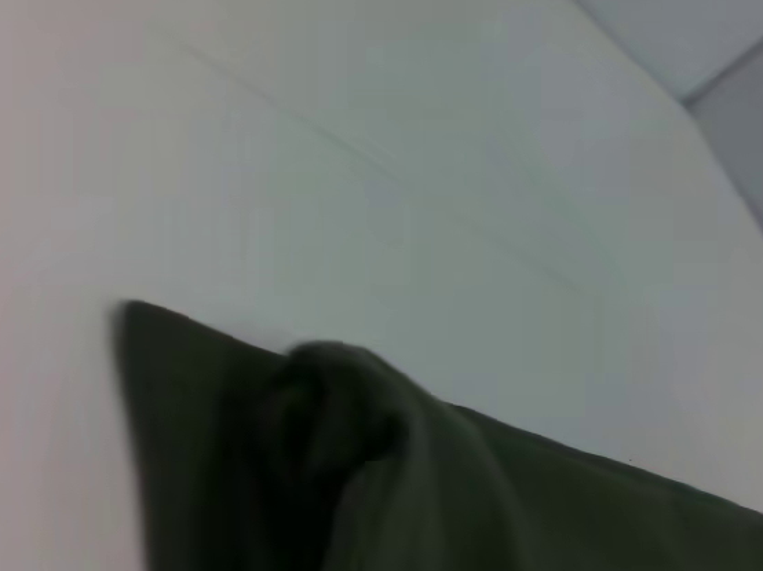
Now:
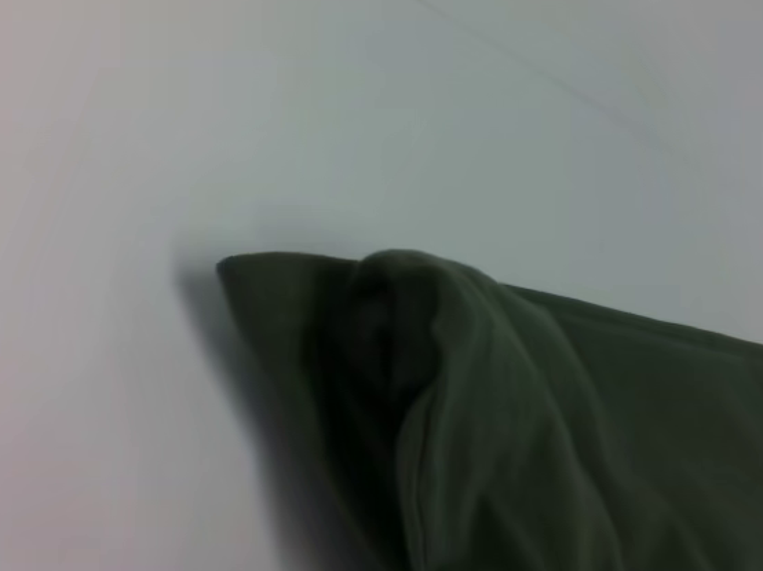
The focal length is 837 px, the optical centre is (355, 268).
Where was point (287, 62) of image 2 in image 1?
[232, 197]
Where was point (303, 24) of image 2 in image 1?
[247, 164]
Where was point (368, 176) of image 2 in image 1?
[305, 303]
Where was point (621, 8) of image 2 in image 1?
[530, 169]
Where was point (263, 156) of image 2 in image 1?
[208, 279]
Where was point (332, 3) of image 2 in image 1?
[274, 148]
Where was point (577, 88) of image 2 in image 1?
[493, 236]
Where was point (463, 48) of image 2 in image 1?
[391, 194]
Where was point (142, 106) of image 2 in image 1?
[96, 229]
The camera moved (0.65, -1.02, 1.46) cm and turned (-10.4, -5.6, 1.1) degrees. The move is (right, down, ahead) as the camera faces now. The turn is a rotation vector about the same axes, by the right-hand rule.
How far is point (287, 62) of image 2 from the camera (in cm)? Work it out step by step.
Same point in image 1: (232, 197)
Lens distortion: small
Corrected for the turn = (232, 197) rotated by (10.4, 5.6, -1.1) degrees = (309, 43)
Parallax in x = 309 - 287 = 22 px
Pixels from centre = 309 - 355 = -46 px
Depth = (focal length * move right - pixels from centre * move ahead) / parallax = (837 * 0.65 - (-46) * 1.46) / 22 = (544.05 - (-67.16)) / 22 = 611.21 / 22 = 27.8 cm
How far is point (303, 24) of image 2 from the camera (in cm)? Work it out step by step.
Same point in image 1: (247, 164)
Lens distortion: small
Corrected for the turn = (247, 164) rotated by (10.4, 5.6, -1.1) degrees = (323, 7)
Parallax in x = 323 - 303 = 20 px
Pixels from centre = 323 - 355 = -32 px
Depth = (focal length * move right - pixels from centre * move ahead) / parallax = (837 * 0.65 - (-32) * 1.46) / 20 = (544.05 - (-46.72)) / 20 = 590.77 / 20 = 29.5 cm
